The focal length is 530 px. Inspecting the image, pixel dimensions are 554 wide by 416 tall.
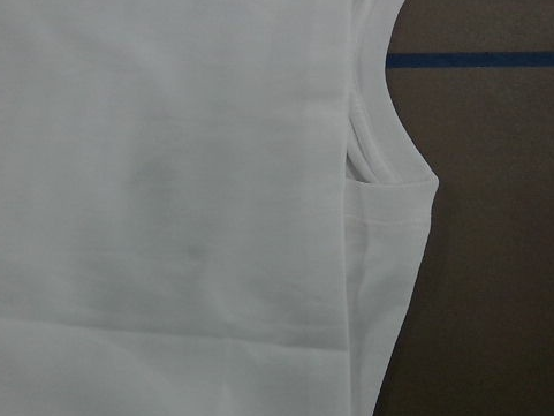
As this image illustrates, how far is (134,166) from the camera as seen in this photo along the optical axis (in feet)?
1.056

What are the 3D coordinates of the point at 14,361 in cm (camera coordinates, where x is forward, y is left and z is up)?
(29.5, 14.3, -8.3)

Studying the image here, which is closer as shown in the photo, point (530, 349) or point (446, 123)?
point (530, 349)

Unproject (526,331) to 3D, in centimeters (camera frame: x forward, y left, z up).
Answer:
(25.8, -12.4, -6.1)

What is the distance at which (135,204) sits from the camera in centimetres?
31.4

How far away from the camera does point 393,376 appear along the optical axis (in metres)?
0.262

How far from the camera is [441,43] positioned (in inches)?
12.47

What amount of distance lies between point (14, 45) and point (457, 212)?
1.007ft

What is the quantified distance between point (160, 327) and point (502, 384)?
17.6cm

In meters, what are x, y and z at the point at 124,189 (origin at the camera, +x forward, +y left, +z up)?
(0.318, 0.089, 0.011)

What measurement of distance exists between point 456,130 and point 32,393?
0.891 feet

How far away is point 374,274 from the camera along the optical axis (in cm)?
27.5

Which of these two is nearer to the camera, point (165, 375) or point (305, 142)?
point (165, 375)

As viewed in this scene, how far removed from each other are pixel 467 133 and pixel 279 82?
0.374ft

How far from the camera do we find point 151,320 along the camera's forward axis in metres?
0.290

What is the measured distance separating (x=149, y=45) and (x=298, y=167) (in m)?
0.135

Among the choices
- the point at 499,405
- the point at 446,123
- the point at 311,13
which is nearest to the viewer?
the point at 499,405

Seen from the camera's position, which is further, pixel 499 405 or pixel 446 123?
pixel 446 123

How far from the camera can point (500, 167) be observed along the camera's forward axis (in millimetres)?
287

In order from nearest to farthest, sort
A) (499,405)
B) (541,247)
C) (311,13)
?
(499,405) → (541,247) → (311,13)

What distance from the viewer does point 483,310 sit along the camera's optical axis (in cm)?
26.4

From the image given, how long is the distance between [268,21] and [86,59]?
121 mm

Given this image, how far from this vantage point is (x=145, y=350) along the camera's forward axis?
0.285 meters
